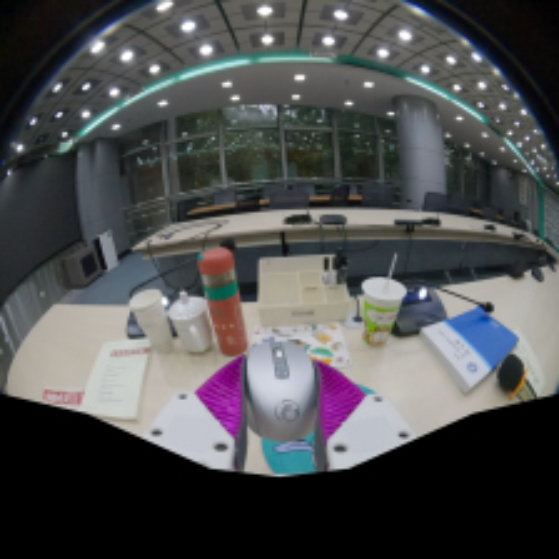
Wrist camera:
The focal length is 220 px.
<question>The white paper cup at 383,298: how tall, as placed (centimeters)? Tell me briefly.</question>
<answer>The white paper cup at 383,298 stands 13.5 cm high.</answer>
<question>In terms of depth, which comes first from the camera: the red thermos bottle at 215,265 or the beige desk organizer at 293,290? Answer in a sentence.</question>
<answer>Between the red thermos bottle at 215,265 and the beige desk organizer at 293,290, the one closer to the camera is the red thermos bottle.</answer>
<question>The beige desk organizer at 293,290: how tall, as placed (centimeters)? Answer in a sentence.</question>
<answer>In this pose, the height of the beige desk organizer at 293,290 is 11.2 cm.</answer>
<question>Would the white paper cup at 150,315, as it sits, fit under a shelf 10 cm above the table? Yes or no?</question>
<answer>No.</answer>
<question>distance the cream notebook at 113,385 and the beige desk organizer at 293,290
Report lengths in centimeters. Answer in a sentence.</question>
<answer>The vector from the cream notebook at 113,385 to the beige desk organizer at 293,290 has a length of 50.1 cm.</answer>
